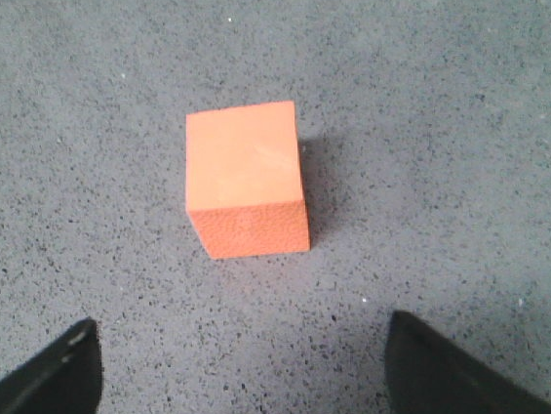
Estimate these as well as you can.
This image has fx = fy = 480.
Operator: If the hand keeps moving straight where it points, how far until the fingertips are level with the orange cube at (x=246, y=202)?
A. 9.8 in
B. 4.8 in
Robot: B
